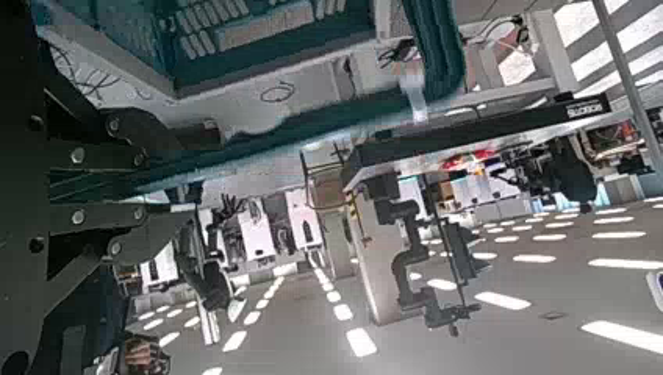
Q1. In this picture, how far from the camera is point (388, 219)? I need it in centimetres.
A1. Around 176.3 centimetres.

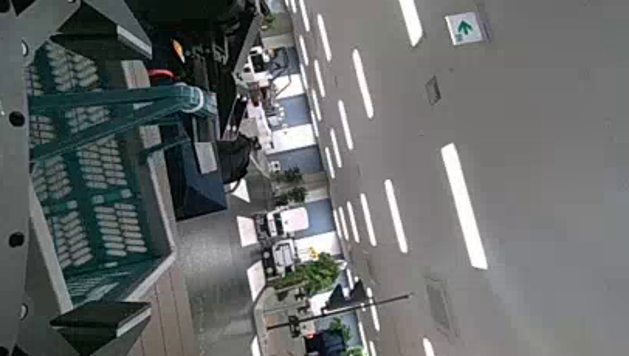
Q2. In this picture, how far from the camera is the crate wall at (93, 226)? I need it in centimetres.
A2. Around 37.0 centimetres.

